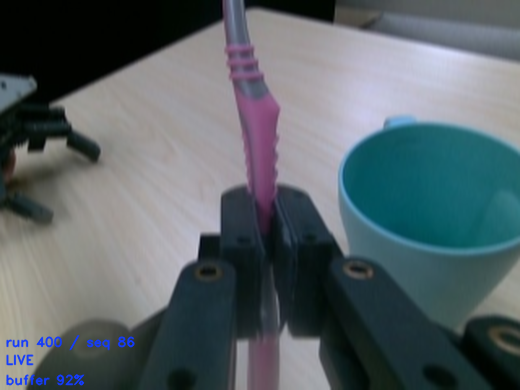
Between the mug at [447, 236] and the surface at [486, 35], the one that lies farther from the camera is the surface at [486, 35].
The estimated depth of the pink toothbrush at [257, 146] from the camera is 9.4 centimetres.
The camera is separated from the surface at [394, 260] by 16.0 centimetres.
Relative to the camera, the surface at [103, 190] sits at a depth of 36.3 centimetres.
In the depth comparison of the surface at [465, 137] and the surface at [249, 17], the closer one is the surface at [465, 137].
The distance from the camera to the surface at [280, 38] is 55.7 centimetres.
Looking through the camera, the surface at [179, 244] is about 29.7 centimetres away.
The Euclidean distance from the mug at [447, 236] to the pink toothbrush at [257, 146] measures 18.5 centimetres.
